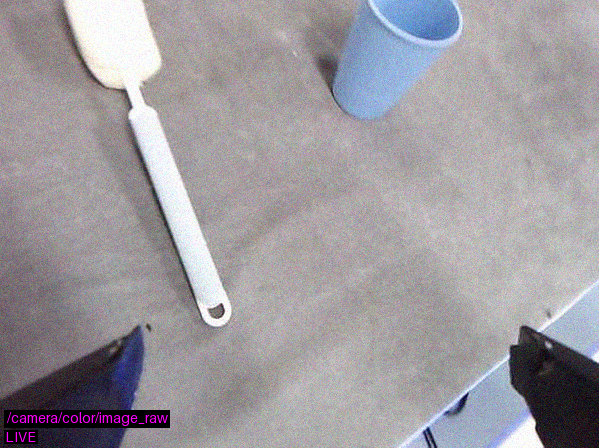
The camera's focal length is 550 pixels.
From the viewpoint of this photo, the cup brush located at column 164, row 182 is 38.1 centimeters away.
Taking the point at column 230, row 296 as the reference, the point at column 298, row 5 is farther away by 16.9 centimeters.
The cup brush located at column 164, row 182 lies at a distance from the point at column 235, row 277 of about 8.0 centimeters.
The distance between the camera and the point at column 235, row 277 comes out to 38.3 centimeters.
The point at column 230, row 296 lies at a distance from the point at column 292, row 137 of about 15.3 centimeters.
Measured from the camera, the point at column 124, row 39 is 40.5 centimeters away.
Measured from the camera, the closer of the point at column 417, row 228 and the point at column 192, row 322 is the point at column 192, row 322.
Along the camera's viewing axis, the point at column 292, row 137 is 46.0 centimeters out.
